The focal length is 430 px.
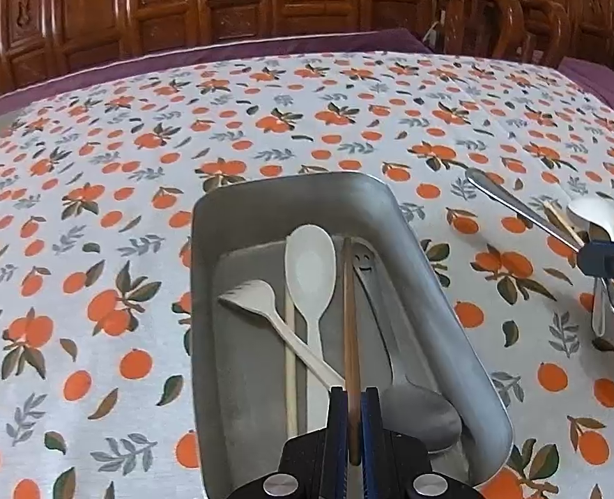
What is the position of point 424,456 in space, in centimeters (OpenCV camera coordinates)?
(2.6, 4.6, 8.5)

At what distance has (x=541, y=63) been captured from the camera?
811mm

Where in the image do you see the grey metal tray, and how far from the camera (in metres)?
(428, 274), 0.214 metres

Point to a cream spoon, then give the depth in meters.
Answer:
(312, 267), 0.268 meters

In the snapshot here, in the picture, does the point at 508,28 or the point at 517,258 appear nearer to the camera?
the point at 517,258

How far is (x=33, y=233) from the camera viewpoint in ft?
1.11

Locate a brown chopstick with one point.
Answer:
(350, 336)

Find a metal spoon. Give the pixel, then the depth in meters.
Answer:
(411, 406), 0.195 meters

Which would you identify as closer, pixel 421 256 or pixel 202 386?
pixel 202 386

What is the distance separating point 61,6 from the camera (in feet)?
3.45

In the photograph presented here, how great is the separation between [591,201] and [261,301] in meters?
0.30

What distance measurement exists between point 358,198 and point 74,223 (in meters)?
0.25

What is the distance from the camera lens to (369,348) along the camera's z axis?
237 mm

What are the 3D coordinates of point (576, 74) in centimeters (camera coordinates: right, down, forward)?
(77.1, -54.8, 101.3)

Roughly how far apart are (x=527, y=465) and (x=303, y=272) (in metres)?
0.17

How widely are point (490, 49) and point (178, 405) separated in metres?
0.95

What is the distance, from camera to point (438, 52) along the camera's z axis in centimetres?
108.1

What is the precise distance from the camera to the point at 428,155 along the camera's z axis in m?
0.41

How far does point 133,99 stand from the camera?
1.831 feet

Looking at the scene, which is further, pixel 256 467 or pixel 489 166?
pixel 489 166

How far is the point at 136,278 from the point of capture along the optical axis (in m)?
0.29

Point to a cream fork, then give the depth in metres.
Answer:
(258,309), 0.236 metres
